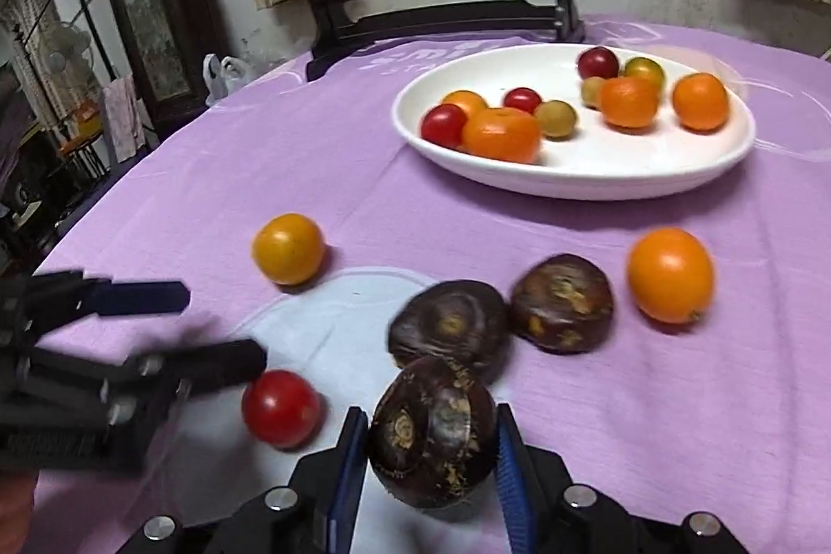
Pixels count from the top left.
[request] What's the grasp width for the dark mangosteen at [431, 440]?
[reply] 3.7cm
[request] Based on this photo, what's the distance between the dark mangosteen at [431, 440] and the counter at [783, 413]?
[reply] 13.5cm
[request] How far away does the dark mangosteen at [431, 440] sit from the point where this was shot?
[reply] 10.4cm
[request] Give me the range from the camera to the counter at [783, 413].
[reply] 11.7cm
